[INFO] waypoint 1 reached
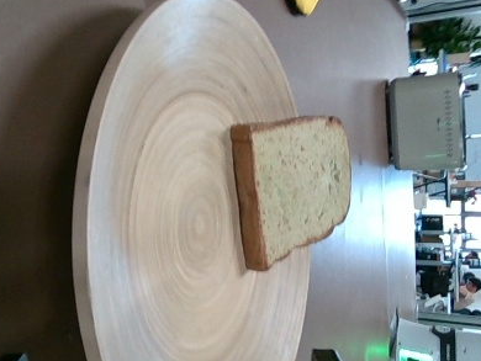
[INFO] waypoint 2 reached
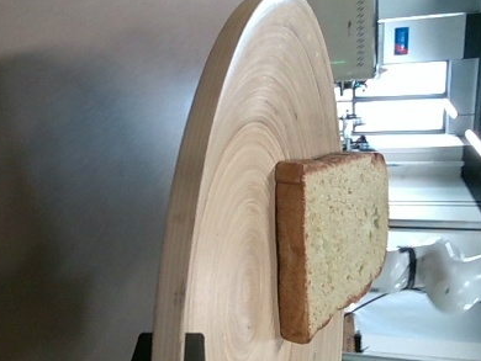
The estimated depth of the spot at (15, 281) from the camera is 0.183 metres.
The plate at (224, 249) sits 0.232 metres from the camera.
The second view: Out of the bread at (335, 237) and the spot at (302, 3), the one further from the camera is the bread at (335, 237).
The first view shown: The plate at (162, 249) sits 0.285 metres from the camera.
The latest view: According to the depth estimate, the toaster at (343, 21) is 1.018 metres from the camera.
